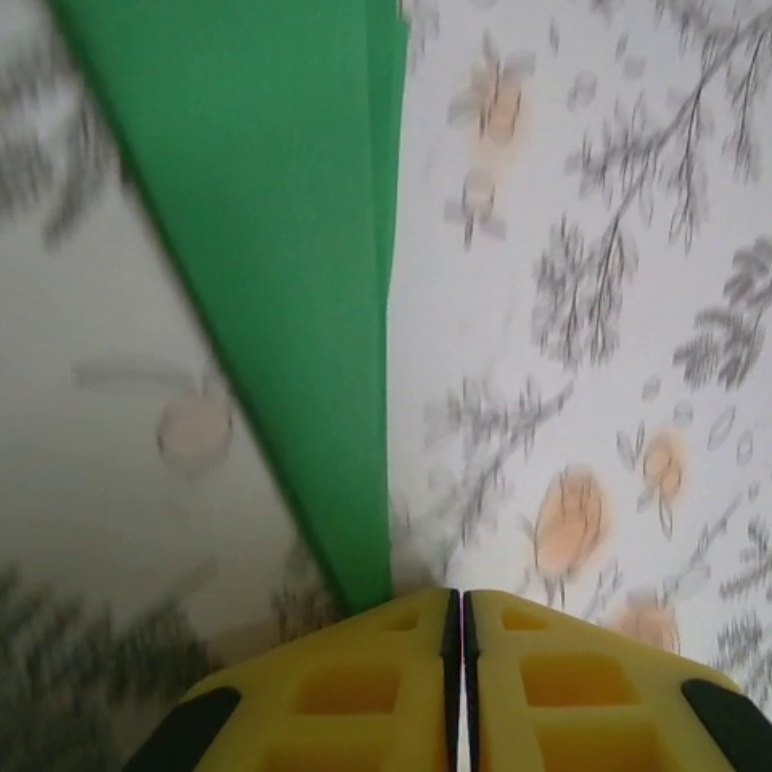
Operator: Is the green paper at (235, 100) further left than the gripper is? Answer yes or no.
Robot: yes
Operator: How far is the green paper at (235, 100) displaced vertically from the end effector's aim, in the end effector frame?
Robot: up: 7.0 cm
